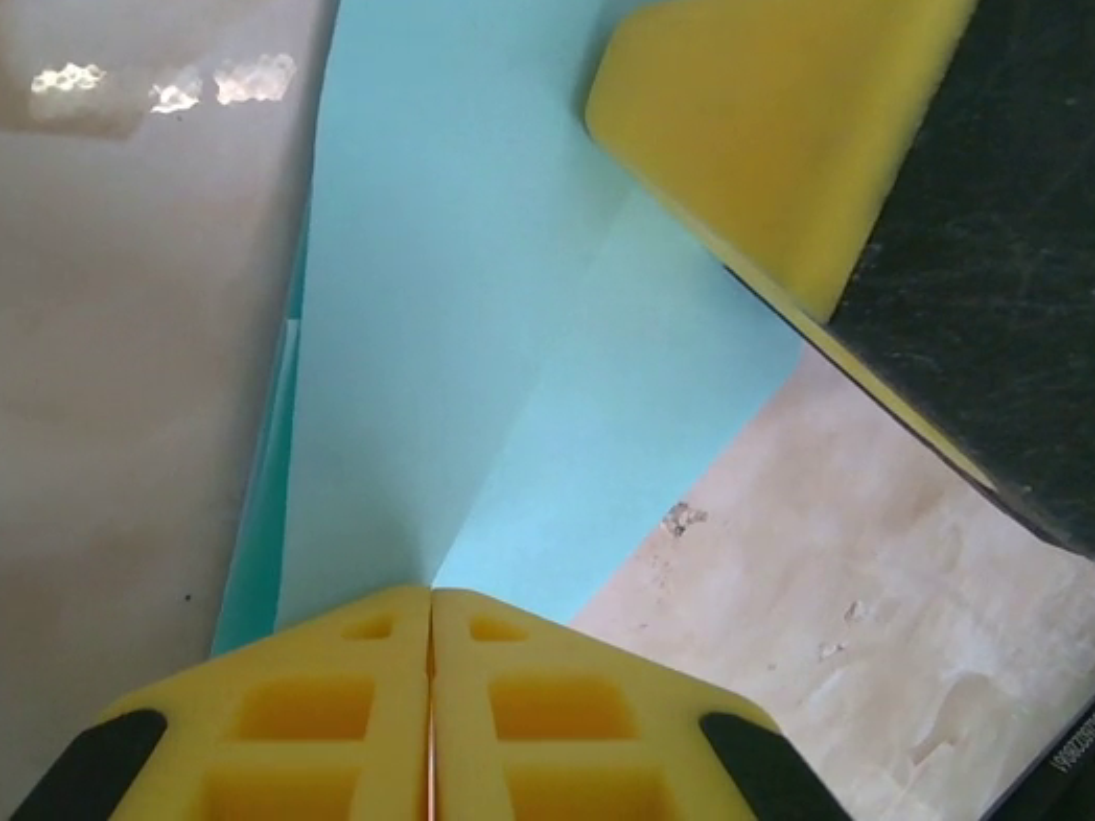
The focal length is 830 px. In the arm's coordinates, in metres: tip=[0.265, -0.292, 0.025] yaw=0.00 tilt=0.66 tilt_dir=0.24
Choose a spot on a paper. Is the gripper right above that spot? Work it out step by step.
Paper: at (527, 366)
Going straight down, the gripper lands at: (385, 583)
Gap right in the image ≈ 0.022 m
Gap up in the image ≈ 0.024 m
Image right, in the arm's axes = (cos(yaw), sin(yaw)) = (cos(0.00), sin(0.00)) = (1.000, 0.000)
Image up, in the arm's axes = (-sin(yaw), cos(yaw)) = (0.000, 1.000)
Move = gap right * image right + gap up * image up = 0.022 * (1.000, 0.000) + 0.024 * (0.000, 1.000) = (0.022, 0.024) m
Target = tip + move = (0.265, -0.292) + (0.022, 0.024) = (0.287, -0.268) m
Length of the move = sqrt(0.022^2 + 0.024^2) = 0.033 m
Lined up (within 0.02 m)? 0.033 >= 0.02, so no
